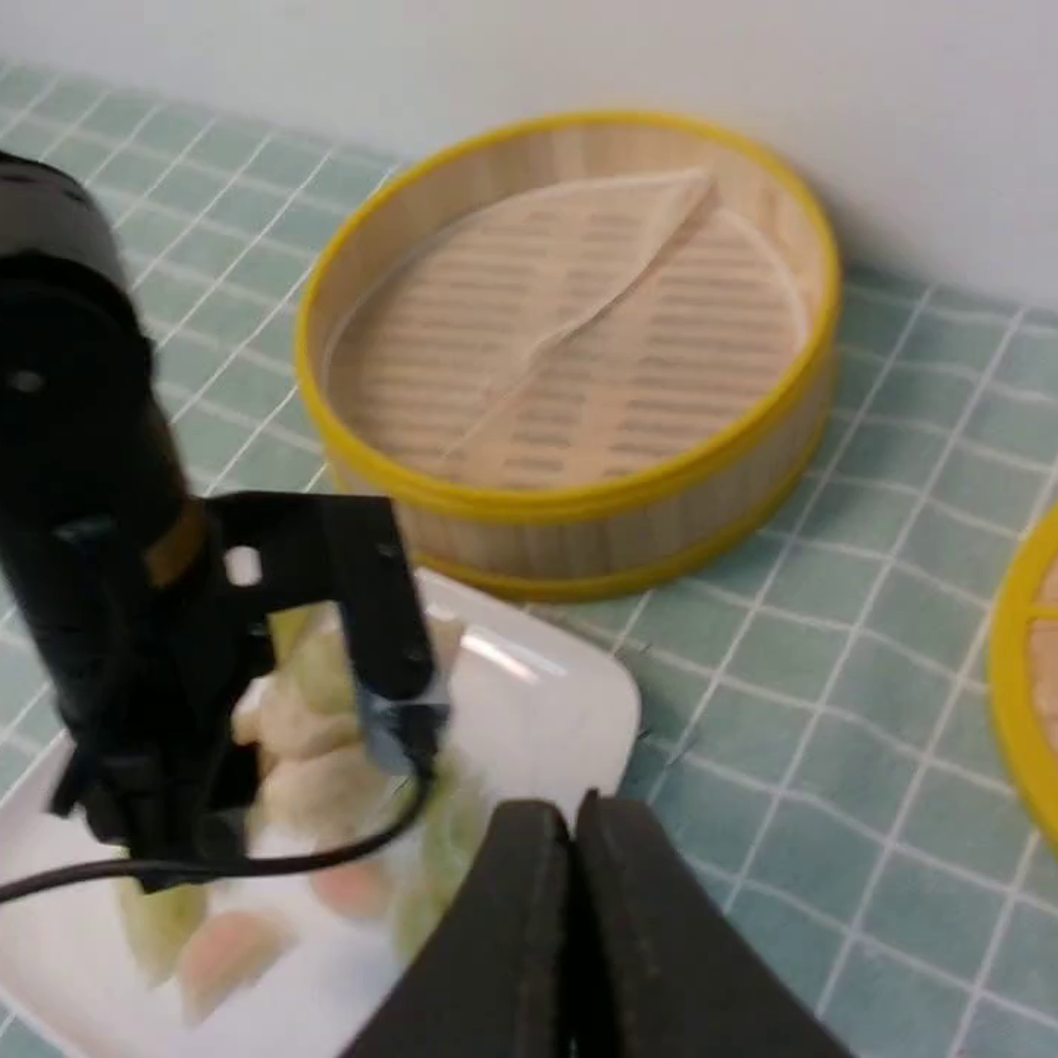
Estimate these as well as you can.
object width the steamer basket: 252 mm.
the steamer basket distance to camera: 666 mm.
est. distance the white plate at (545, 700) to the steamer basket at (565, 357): 185 mm.
